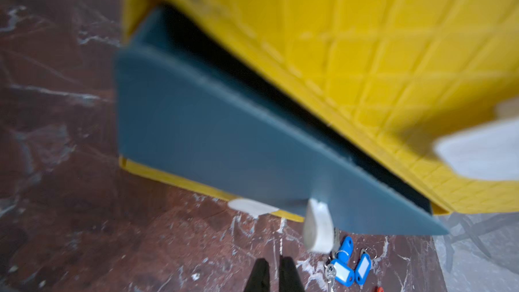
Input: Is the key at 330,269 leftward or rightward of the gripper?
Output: right
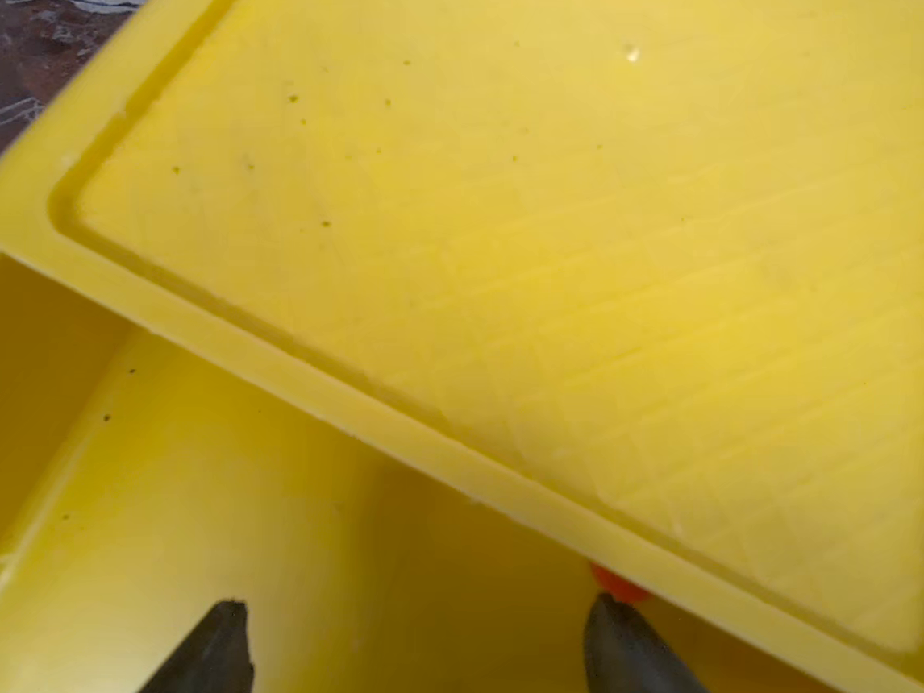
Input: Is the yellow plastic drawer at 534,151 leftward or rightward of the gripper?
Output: right
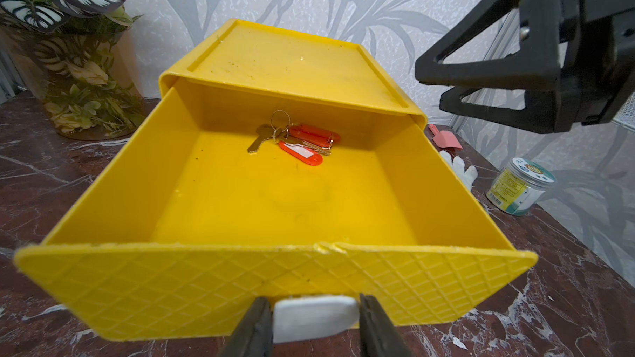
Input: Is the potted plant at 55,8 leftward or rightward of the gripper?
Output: left
